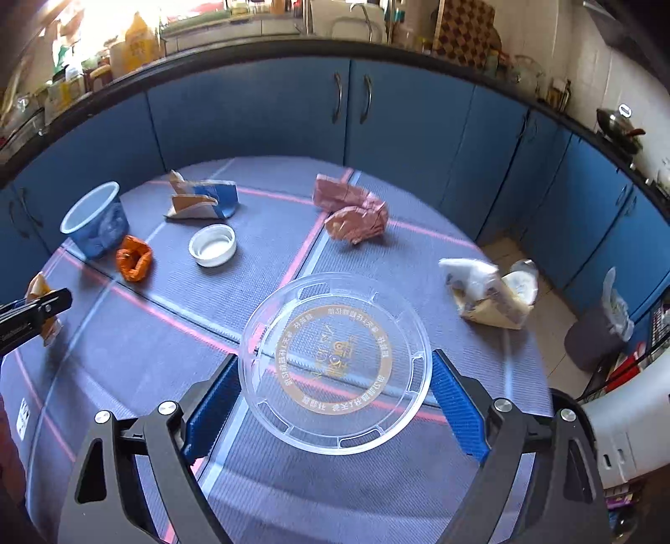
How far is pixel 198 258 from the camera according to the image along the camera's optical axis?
0.182 metres

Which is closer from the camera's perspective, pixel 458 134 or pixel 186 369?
pixel 186 369

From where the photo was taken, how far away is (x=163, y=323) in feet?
0.508

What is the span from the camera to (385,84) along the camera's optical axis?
405mm

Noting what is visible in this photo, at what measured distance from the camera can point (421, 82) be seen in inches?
16.50

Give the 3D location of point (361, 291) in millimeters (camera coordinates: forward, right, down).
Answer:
(133, 14, 4)

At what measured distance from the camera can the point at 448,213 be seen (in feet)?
2.742

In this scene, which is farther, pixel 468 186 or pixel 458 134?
pixel 468 186

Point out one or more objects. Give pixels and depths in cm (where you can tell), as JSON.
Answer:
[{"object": "clear lid", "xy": [335, 363]}, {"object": "white cap", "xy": [212, 245], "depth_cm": 20.0}]

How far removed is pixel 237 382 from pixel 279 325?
0.118ft

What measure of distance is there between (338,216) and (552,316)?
1.268 metres

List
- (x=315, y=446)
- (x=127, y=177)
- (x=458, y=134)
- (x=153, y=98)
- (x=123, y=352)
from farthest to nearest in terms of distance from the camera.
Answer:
1. (x=458, y=134)
2. (x=127, y=177)
3. (x=153, y=98)
4. (x=123, y=352)
5. (x=315, y=446)

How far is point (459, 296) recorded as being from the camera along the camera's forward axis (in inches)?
6.88

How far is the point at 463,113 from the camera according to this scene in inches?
20.34

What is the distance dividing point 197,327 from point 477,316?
19.1 cm

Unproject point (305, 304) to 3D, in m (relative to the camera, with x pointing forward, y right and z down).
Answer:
(0.131, -0.015, 0.010)

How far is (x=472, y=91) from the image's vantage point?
465 millimetres

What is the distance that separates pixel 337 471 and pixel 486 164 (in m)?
0.948
